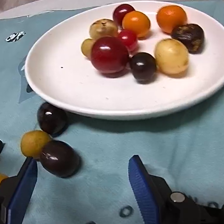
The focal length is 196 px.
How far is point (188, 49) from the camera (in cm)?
20.0
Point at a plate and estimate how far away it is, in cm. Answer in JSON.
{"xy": [54, 80], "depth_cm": 22.7}
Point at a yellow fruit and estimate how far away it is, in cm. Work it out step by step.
Position in the image: (34, 142)
Endpoints: (24, 155), (41, 130)
Size in pixels = √((41 − 24)² + (155 − 130)²) = 30 px
True size ≈ 2.7 cm
Distance from the camera = focal length × true size / size in pixels = 196 × 2.7 / 30 = 17.6 cm
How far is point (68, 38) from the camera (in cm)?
29.0
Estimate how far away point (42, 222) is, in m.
0.128
